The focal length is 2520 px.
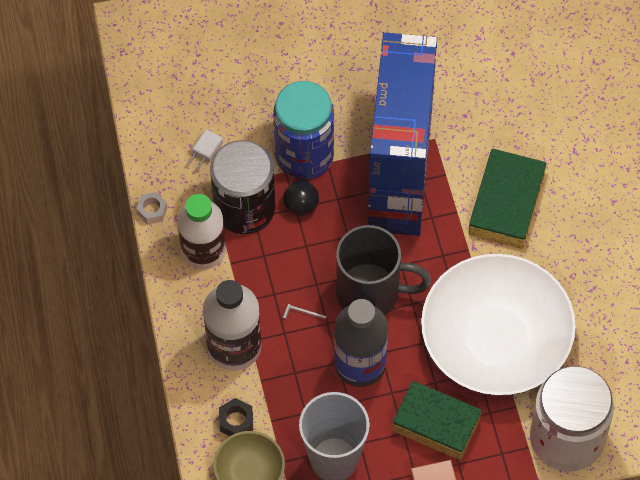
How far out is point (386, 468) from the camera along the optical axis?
288.2 centimetres

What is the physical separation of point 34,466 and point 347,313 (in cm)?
86.7

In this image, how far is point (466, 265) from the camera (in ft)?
9.672

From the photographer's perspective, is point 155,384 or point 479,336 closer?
point 479,336

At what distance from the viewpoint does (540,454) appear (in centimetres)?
286.9

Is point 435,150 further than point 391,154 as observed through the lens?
Yes

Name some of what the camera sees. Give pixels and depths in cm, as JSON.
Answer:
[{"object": "box", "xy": [401, 132], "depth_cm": 283.8}, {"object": "nut", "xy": [231, 409], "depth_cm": 290.2}]

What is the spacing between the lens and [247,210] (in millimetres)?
2947

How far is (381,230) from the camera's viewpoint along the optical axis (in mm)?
2896

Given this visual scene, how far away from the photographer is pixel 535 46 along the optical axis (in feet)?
10.234

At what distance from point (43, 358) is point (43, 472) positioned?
174mm

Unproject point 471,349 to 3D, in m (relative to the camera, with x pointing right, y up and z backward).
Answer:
(0.177, -0.128, -2.941)

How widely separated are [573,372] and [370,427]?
255mm

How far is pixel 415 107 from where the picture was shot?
2.851 metres

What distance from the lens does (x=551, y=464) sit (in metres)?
2.869

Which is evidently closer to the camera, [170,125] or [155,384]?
[170,125]

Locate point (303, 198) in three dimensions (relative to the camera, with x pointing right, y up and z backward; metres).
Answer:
(-0.020, 0.049, -2.985)

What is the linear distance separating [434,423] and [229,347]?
250 millimetres
